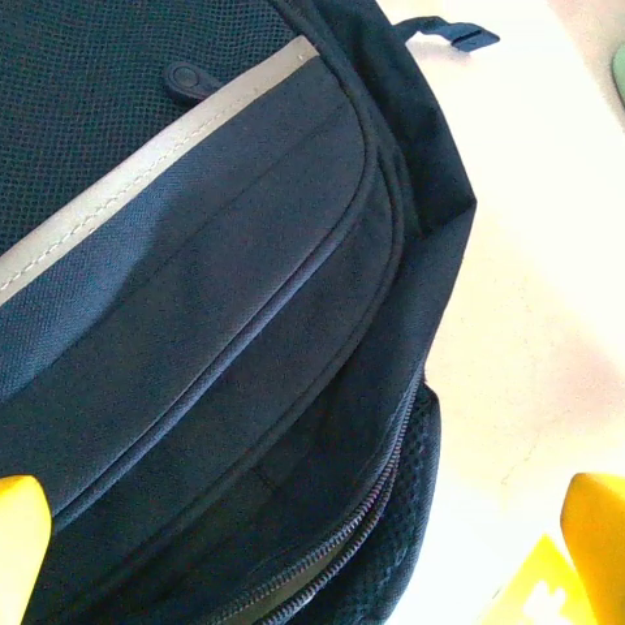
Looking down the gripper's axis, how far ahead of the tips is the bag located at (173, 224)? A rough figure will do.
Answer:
About 3 inches along the axis.
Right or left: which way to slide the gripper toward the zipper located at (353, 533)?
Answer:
right
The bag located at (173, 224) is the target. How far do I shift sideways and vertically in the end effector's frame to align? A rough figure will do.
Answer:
Go 2 inches left and 1 inch up.
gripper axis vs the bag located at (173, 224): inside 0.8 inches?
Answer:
No.
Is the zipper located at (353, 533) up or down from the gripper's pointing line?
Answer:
Move the gripper down.
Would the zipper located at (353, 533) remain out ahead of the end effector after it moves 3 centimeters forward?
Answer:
Yes.
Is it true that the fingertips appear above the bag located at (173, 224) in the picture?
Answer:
No.
